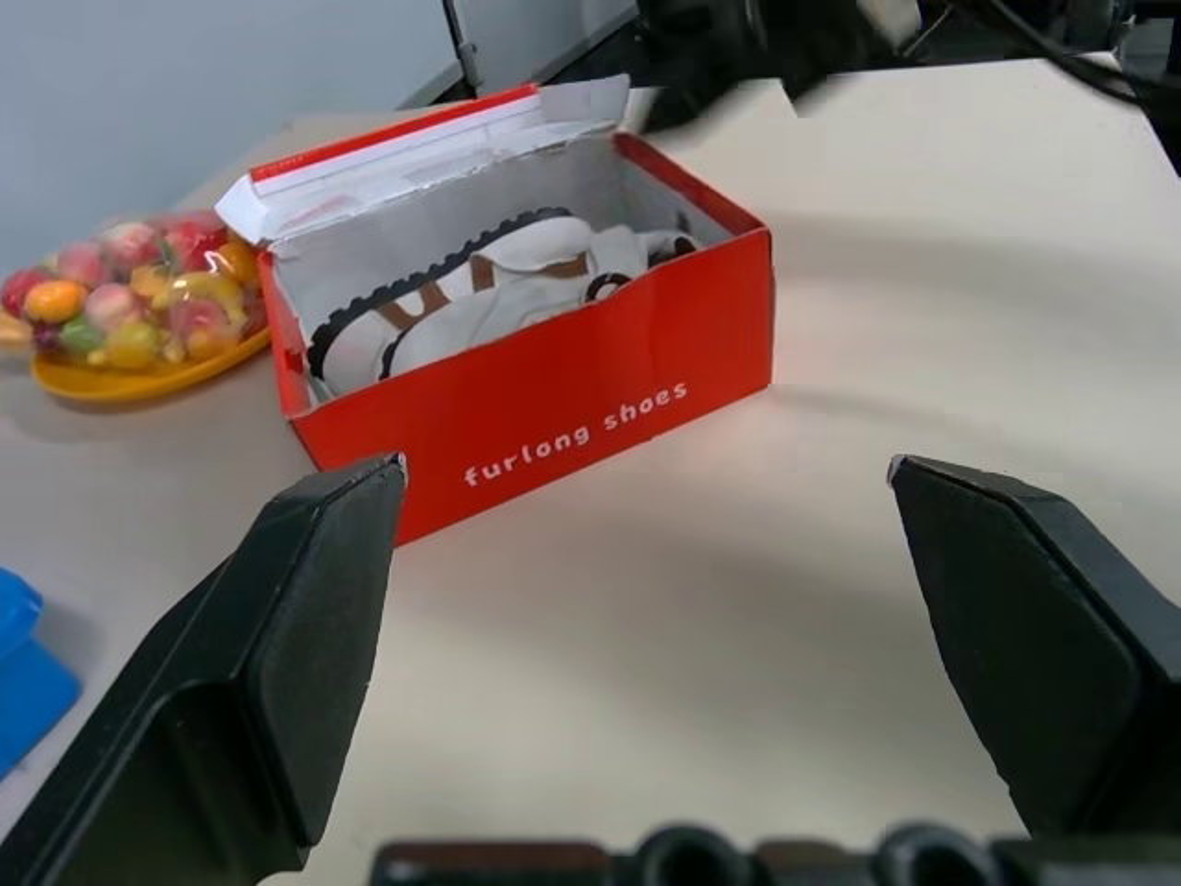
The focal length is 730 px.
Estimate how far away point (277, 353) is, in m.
0.29
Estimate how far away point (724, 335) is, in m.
0.30
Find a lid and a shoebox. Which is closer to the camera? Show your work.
Lid: pixel (292, 194), depth ≈ 43.6 cm
Shoebox: pixel (436, 340), depth ≈ 30.0 cm
Depths: 30.0 < 43.6
Answer: shoebox
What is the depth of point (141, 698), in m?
0.06
